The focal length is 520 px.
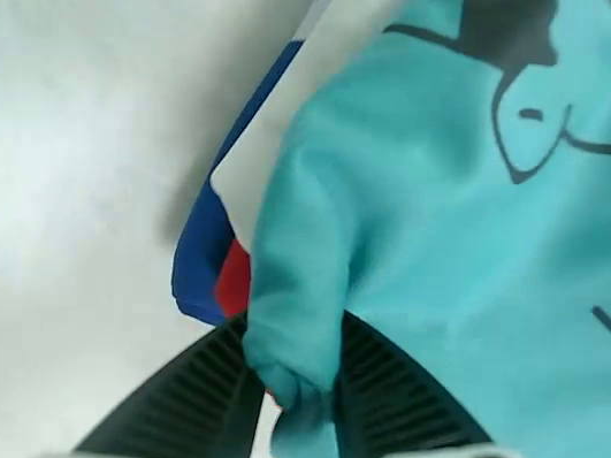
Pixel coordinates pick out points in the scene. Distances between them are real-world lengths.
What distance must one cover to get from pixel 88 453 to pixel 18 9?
148 mm

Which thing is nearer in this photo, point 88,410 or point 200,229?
point 200,229

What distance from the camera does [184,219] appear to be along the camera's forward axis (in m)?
0.188

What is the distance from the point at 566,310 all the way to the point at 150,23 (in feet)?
0.532

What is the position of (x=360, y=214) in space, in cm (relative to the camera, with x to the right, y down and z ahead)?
(1.4, -0.4, 13.3)

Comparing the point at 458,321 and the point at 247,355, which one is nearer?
the point at 247,355

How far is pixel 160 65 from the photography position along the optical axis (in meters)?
0.176

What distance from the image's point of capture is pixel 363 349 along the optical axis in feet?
0.365

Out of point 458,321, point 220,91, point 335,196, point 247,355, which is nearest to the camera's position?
point 247,355

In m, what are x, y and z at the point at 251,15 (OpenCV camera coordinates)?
(-0.018, -0.071, 0.175)

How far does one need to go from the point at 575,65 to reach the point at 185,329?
0.517 ft

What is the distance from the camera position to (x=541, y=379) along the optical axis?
161 mm

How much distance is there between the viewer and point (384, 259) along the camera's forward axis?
0.135m

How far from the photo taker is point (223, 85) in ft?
0.588

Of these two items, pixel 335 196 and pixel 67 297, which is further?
pixel 67 297

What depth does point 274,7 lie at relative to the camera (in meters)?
0.175

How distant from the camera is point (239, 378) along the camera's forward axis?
10.2 centimetres

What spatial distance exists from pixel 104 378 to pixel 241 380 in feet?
0.392

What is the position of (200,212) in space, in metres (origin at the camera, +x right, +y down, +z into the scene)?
(-0.034, -0.005, 0.171)

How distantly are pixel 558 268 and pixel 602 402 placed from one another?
0.151ft

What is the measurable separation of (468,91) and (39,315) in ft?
0.537

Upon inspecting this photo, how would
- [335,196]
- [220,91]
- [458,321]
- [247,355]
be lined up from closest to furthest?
1. [247,355]
2. [335,196]
3. [458,321]
4. [220,91]

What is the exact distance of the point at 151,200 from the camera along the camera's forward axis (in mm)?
186
